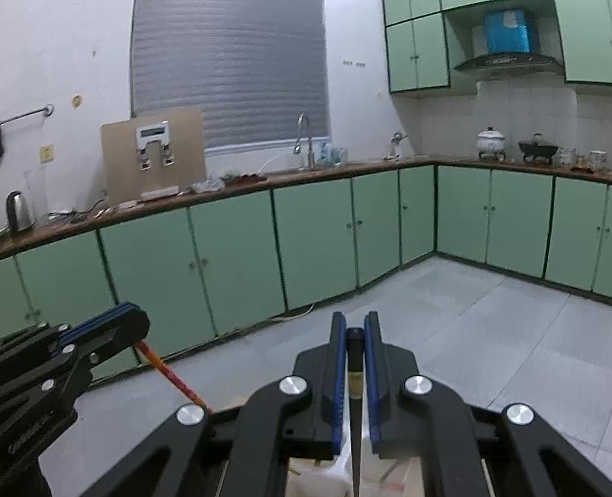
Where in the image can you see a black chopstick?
(354, 438)

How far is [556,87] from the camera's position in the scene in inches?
65.06

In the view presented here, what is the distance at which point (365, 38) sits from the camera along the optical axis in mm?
2304

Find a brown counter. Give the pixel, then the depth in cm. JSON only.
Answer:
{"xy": [335, 170], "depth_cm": 186.3}

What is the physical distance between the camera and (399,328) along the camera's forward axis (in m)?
1.63

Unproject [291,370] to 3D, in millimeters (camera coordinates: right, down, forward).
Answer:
(-79, 550, 1414)

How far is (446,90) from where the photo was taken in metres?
2.21

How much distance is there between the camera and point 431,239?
2.43 meters

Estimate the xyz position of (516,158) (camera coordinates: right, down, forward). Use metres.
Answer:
(1.627, -0.712, 2.121)

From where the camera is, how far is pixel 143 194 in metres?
1.47

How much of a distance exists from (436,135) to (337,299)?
5.945ft

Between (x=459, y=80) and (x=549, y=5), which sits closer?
(x=549, y=5)

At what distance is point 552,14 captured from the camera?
1.38m

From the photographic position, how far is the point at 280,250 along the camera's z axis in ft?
5.64

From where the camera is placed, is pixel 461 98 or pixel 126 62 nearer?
pixel 126 62

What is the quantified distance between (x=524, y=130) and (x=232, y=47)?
2200mm

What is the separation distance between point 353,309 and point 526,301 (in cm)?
106.0

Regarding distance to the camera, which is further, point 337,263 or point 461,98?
point 461,98

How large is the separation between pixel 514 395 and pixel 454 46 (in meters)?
2.39
